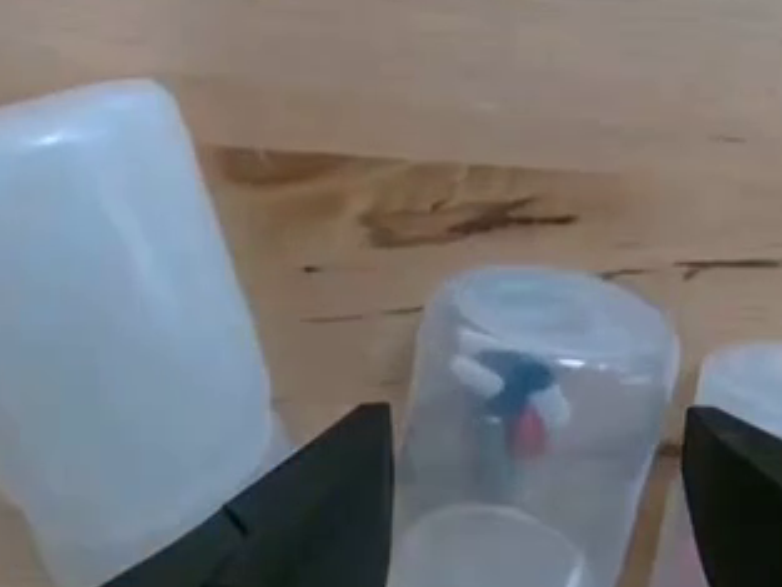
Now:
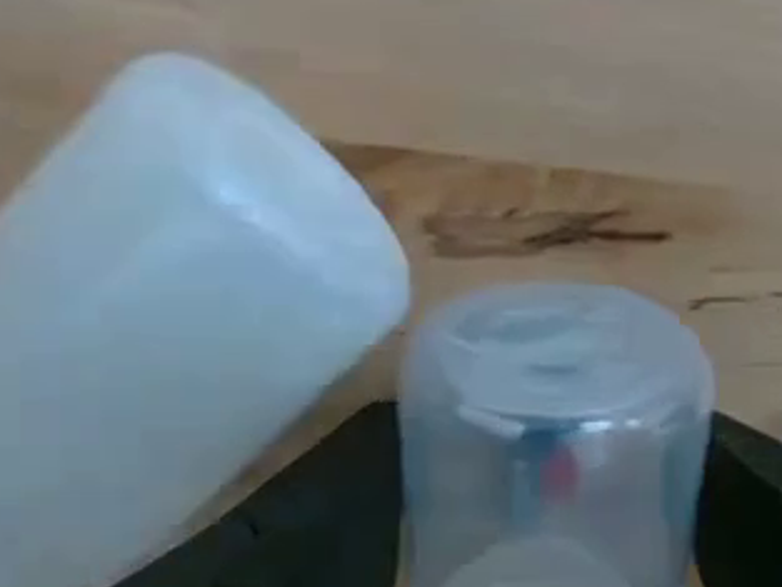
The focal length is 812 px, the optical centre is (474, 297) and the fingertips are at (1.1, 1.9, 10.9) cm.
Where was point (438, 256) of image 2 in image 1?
[375, 246]
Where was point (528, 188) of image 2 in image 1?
[450, 184]
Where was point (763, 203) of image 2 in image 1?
[654, 186]
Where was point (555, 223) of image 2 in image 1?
[476, 213]
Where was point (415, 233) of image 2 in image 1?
[354, 228]
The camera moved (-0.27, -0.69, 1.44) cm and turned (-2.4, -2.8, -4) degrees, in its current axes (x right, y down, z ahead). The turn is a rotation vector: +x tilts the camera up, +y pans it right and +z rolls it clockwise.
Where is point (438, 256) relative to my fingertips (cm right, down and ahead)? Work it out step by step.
In image 1: (375, 246)
Lens distortion: small
With the camera's turn undone = (375, 246) rotated by (2.4, 2.8, 4) degrees = (420, 207)
Disparity in y = 207 − 256 = -49 px
Pixels from centre = 207 − 297 = -90 px
Depth = (focal length × move down − pixels from centre × move ahead) ÷ disparity = (812 × (-0.69) − (-90) × 1.44) ÷ (-49) = (-560.28 − (-129.6)) ÷ (-49) = -430.68 ÷ (-49) = 8.8 cm
Right of the camera = (x − centre x) × depth ÷ focal length = (438 − 474) × 8.8 ÷ 812 = -0.4 cm
Down from the camera = (y − centre y) × depth ÷ focal length = (256 − 297) × 8.8 ÷ 812 = -0.4 cm
From the fingertips = (right, down, depth) − fingertips = (-0.4, -0.4, 8.8) − (1.1, 1.9, 10.9) = (-1.5, -2.3, -2.1) cm
Between the fingers? no
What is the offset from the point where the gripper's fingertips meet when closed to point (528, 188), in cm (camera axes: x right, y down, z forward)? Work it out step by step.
In image 1: (450, 184)
Lens distortion: small
With the camera's turn undone = (450, 184) rotated by (2.4, 2.8, 4) degrees = (499, 149)
Disparity in y = 149 − 188 = -39 px
Pixels from centre = 149 − 297 = -148 px
Depth = (focal length × move down − pixels from centre × move ahead) ÷ disparity = (812 × (-0.69) − (-148) × 1.44) ÷ (-39) = (-560.28 − (-213.12)) ÷ (-39) = -347.16 ÷ (-39) = 8.9 cm
Right of the camera = (x − centre x) × depth ÷ focal length = (528 − 474) × 8.9 ÷ 812 = 0.6 cm
Down from the camera = (y − centre y) × depth ÷ focal length = (188 − 297) × 8.9 ÷ 812 = -1.2 cm
From the fingertips = (right, down, depth) − fingertips = (0.6, -1.2, 8.9) − (1.1, 1.9, 10.9) = (-0.5, -3.1, -2.0) cm
Between the fingers? no
